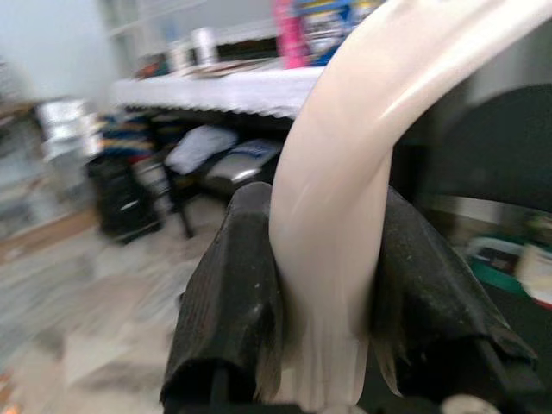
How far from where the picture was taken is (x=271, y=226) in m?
0.063

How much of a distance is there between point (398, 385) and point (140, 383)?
1118 mm

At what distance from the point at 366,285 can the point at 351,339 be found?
13 mm

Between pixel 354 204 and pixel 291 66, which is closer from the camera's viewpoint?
pixel 354 204

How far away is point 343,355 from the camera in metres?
0.071

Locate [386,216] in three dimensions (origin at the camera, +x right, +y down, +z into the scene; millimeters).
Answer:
(22, 3, 69)

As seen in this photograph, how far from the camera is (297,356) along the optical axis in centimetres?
7.2

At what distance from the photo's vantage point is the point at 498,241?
0.998m

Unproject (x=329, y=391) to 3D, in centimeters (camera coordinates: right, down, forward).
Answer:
(1.2, 4.2, 7.6)

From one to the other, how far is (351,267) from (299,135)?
24 millimetres

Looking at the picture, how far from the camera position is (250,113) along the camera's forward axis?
105.0cm

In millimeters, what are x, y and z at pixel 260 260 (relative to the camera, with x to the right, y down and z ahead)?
(-3, 10, 61)

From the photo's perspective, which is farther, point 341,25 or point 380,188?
point 341,25

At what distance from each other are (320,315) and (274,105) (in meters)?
0.948

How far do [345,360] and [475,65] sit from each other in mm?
61

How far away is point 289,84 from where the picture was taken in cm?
91.7

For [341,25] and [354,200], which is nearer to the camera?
[354,200]

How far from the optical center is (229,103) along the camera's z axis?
108.8 cm

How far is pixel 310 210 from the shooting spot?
0.056 metres

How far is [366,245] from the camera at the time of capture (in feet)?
0.196

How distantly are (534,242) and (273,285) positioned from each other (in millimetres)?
1152
